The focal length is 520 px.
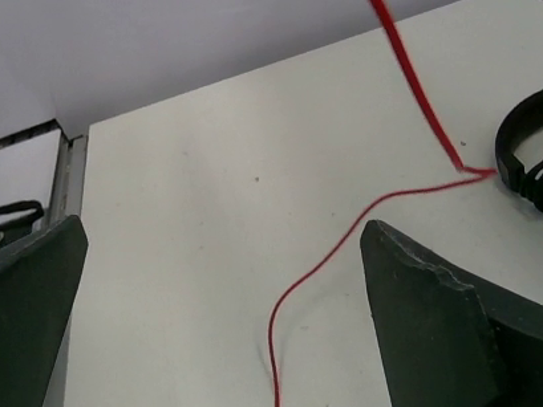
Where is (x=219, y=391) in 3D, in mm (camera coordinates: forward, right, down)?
(393, -39, 140)

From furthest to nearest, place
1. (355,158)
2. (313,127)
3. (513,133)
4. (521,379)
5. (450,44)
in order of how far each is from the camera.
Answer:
(450,44) > (313,127) > (355,158) > (513,133) > (521,379)

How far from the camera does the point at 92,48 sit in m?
0.71

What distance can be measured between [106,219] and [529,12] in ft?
2.00

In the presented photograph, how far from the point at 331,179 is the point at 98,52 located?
40.4cm

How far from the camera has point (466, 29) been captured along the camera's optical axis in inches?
27.68

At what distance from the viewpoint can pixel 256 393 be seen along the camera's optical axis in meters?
0.39

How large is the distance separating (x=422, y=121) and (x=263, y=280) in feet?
0.85

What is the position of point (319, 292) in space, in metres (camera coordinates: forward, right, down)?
(0.441, 0.039, 0.074)

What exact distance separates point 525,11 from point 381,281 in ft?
2.32

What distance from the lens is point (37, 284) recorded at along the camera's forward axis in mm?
116

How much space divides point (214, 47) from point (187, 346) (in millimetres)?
479

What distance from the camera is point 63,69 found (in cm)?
72.3

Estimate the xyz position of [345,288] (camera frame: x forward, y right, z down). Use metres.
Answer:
(0.437, 0.061, 0.070)

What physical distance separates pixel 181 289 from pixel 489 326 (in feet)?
1.37

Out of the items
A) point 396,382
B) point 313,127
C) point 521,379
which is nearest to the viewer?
point 521,379

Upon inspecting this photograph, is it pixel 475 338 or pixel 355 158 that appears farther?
pixel 355 158

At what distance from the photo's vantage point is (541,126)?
0.52m

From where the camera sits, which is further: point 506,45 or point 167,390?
point 506,45

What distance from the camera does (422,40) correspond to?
70.7cm

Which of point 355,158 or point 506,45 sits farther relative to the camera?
point 506,45

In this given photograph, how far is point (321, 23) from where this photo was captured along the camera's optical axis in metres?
0.77

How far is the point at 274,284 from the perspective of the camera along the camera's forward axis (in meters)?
0.46
